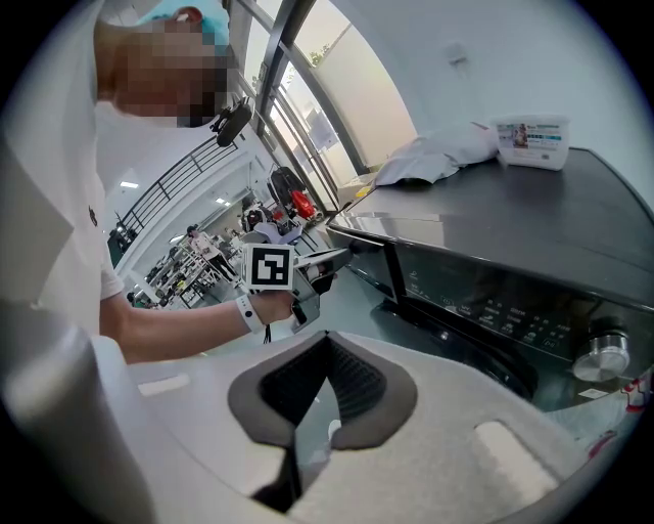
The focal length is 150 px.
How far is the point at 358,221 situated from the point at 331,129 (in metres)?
1.829

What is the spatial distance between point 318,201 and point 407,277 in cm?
303.9

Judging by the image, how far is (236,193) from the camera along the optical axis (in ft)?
13.694

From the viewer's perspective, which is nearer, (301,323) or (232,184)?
(301,323)

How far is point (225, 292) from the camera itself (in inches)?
119.97

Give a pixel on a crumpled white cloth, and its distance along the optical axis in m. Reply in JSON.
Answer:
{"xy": [434, 155], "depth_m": 0.237}

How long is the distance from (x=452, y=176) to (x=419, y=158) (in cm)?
7.6

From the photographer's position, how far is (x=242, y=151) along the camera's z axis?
3640mm

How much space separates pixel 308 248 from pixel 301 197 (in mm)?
1094

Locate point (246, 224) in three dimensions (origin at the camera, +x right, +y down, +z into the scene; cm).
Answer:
(-125.1, -50.9, 219.4)

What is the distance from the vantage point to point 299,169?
2.688 meters

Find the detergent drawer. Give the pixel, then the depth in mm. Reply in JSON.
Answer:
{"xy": [370, 259], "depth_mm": 265}

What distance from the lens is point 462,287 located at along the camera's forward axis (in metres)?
0.135

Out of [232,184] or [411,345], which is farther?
[232,184]

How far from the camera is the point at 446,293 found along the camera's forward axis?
16.2 cm

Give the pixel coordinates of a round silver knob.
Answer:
(603, 353)

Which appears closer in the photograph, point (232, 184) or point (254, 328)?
point (254, 328)

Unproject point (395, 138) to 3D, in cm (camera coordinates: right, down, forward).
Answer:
(57.8, -101.5, 106.6)

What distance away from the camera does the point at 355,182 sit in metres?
1.382

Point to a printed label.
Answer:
[531, 142]

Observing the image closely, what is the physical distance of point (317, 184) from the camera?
266.4 cm
